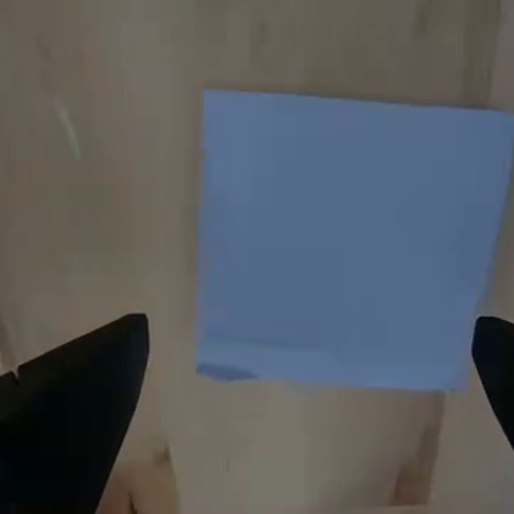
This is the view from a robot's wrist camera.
Q1. According to the camera on the gripper, do we move up or down to point at the pale blue square notepad near (x=351, y=234)?
A1. up

Q2. The pale blue square notepad near (x=351, y=234), relative to the gripper: left side or right side?
A2. right

